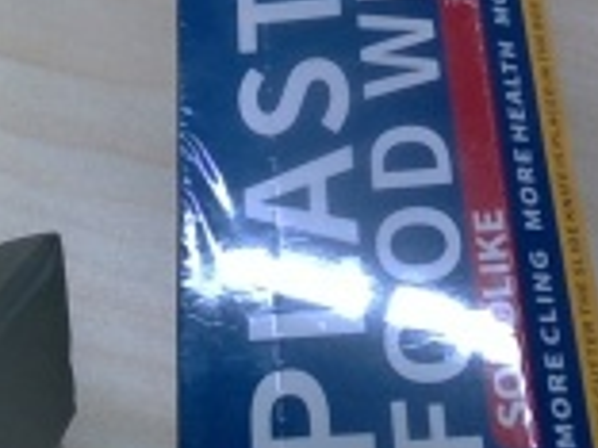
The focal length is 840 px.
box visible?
yes

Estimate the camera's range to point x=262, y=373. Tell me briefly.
That's 92 millimetres.

